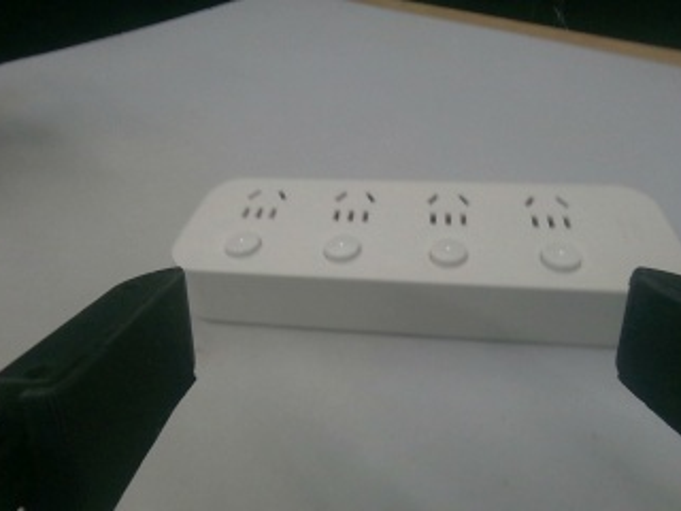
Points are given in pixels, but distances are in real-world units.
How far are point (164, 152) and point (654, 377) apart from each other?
1.043ft

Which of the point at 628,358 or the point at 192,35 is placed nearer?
the point at 628,358

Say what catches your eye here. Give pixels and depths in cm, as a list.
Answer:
- strip (426,260): 17.9 cm

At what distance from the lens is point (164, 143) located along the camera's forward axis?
33.5 cm

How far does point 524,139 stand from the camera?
11.87 inches

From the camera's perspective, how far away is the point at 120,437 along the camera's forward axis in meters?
0.07

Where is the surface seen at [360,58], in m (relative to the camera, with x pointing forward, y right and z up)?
(0.441, 0.020, 0.189)

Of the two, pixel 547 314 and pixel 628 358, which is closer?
pixel 628 358

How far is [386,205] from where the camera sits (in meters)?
0.21

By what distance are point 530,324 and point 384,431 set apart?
2.72 inches

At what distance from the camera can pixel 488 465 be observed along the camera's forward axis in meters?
0.15

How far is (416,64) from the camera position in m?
0.42

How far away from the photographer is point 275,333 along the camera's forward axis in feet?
0.65

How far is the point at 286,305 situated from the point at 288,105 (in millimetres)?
230

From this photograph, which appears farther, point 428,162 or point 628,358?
point 428,162

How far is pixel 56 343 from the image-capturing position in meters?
0.07

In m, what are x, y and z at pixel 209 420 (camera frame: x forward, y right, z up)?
(0.170, -0.048, -0.060)

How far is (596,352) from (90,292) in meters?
0.23
